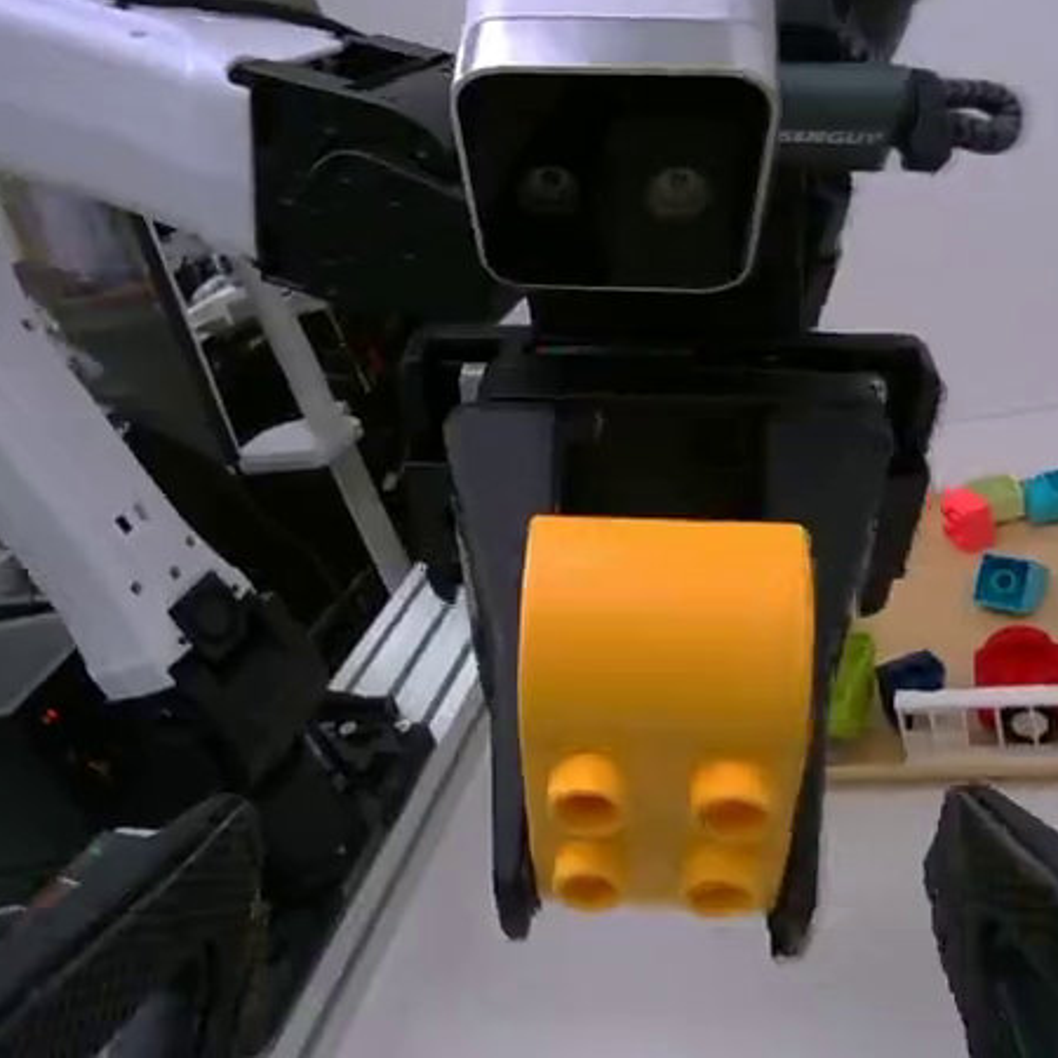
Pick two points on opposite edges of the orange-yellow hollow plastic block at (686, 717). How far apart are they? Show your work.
Real span ~ 3.1 cm
Opposite edges: (519, 712), (808, 722)
Apparent span = sqrt((808 - 519)**2 + (722 - 712)**2) = 289 px
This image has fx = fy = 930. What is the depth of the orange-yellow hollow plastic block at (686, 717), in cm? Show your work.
Depth = focal length * real span / apparent span = 930 * 3.1 / 289 = 10.0 cm
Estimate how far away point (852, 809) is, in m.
0.472
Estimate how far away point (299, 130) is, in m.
0.231
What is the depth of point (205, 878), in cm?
8.1
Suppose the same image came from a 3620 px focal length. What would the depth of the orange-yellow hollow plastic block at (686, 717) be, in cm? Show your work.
Depth = focal length * real span / apparent span = 3620 * 3.1 / 289 = 38.8 cm
